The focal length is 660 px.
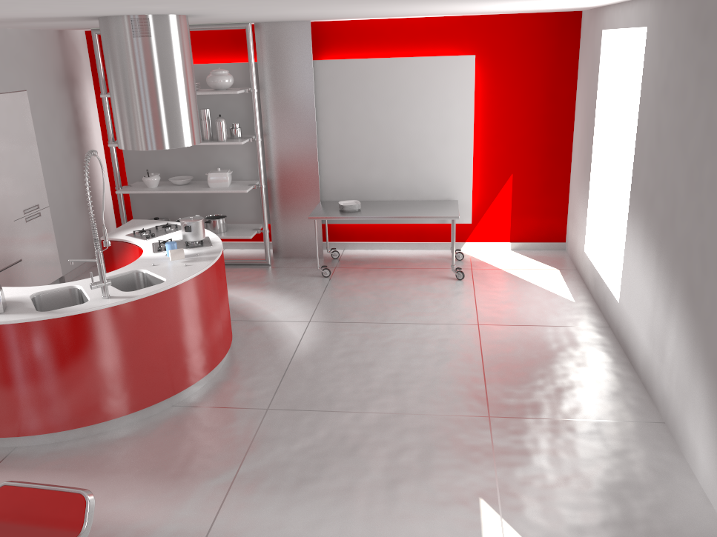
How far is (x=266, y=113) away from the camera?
720cm

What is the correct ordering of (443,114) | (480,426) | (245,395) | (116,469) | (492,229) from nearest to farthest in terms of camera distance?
(116,469)
(480,426)
(245,395)
(443,114)
(492,229)

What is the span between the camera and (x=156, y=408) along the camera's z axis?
4.51 meters

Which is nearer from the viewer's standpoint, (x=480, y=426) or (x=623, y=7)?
(x=480, y=426)

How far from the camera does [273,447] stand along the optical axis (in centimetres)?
409

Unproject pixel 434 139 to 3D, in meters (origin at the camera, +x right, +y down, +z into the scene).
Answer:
(0.82, -1.40, 7.14)

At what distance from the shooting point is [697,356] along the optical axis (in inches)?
144

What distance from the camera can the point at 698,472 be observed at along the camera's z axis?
11.9ft

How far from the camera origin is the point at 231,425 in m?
4.34

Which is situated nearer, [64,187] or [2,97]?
[2,97]

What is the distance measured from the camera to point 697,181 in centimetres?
369

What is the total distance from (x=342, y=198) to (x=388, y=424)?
3.70 meters

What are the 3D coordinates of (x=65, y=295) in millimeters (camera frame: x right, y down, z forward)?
(-1973, 185, 4437)

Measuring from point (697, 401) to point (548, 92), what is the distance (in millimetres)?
4364

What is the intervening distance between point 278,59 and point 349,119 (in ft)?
3.21

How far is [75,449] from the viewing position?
4.15 metres

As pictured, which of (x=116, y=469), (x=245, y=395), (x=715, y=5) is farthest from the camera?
(x=245, y=395)

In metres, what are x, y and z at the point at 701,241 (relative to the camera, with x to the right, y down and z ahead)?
(1.89, -0.15, 3.63)

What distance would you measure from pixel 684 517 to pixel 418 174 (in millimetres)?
4667

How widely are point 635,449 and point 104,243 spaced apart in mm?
3513

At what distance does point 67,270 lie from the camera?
7195 mm

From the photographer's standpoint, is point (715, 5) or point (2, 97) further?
point (2, 97)

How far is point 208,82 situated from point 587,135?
3892mm
